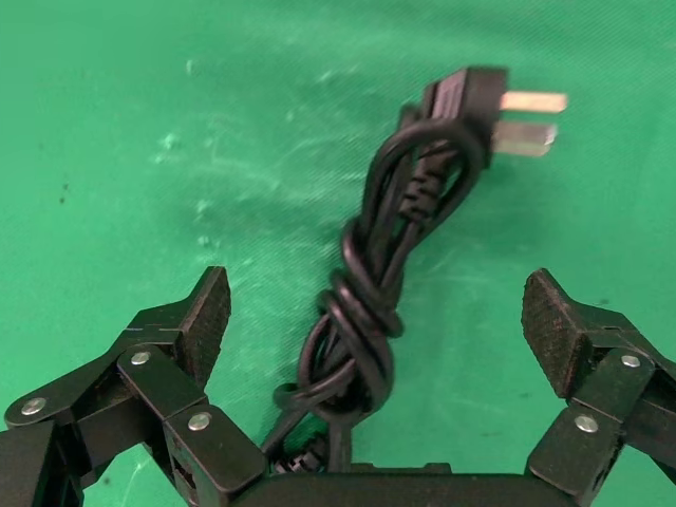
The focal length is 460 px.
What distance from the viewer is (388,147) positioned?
0.506 feet

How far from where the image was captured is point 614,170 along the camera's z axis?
19.0cm

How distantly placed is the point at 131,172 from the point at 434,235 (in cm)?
13.1

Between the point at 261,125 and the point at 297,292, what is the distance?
7.2 cm

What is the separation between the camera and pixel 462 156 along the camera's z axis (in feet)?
0.51

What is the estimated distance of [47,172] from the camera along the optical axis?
0.20 metres

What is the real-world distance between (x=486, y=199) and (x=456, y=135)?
0.179 feet

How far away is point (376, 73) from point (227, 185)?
77mm

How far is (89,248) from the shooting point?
202mm

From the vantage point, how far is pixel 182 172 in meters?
0.20

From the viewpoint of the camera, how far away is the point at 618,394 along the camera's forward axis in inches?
3.59

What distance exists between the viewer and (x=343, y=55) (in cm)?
18.5

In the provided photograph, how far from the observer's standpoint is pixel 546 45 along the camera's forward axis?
0.18 metres

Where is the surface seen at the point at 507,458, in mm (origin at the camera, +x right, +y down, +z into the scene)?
(81, 98, 214)

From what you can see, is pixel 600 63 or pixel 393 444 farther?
pixel 393 444

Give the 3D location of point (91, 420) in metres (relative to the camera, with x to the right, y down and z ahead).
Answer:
(-0.052, 0.035, 0.097)

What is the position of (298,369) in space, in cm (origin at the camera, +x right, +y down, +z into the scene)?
(-1.6, 4.8, 19.0)

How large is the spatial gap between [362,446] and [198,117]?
164 mm

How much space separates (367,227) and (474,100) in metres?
0.06

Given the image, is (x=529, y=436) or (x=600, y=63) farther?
(x=529, y=436)
